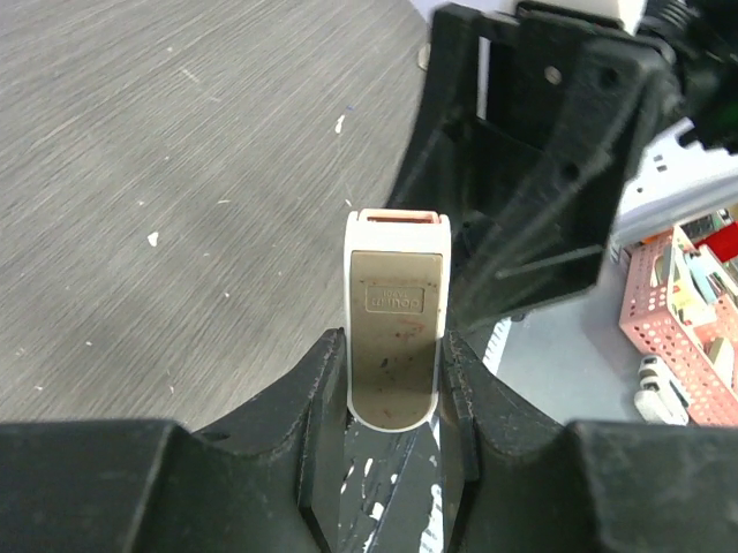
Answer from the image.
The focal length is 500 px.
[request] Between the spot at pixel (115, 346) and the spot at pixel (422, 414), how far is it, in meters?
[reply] 0.243 meters
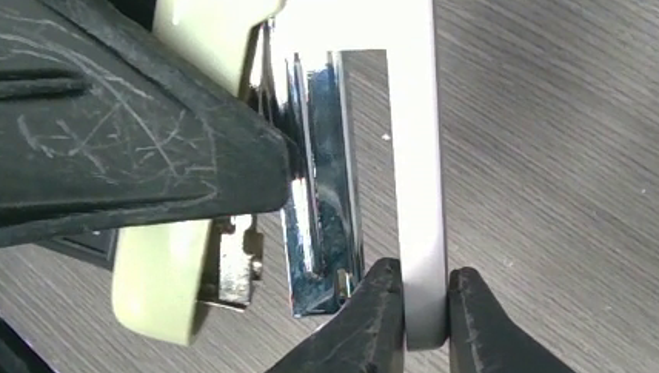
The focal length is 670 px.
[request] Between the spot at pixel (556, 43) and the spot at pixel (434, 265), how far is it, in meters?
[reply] 0.178 meters
